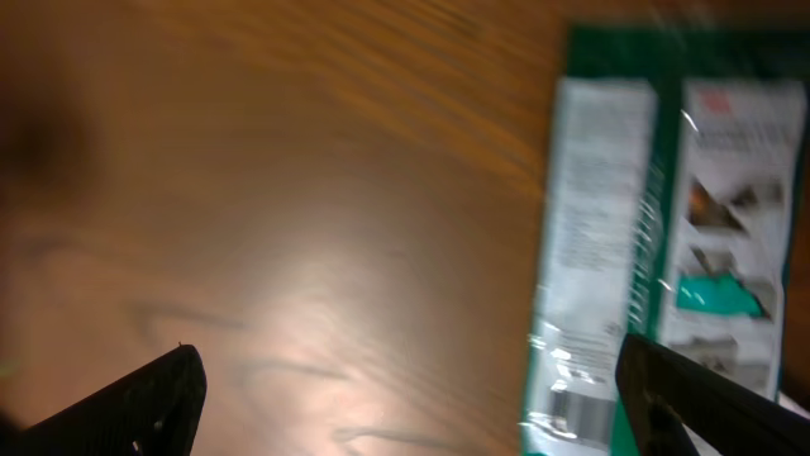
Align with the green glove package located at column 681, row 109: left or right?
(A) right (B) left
(A) right
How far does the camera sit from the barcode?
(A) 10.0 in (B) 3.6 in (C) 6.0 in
(A) 10.0 in
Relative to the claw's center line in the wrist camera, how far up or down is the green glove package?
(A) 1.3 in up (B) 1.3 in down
(A) 1.3 in up
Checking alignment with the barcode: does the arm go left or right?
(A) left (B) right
(B) right
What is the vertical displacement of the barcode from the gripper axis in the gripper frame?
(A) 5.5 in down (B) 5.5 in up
(A) 5.5 in down
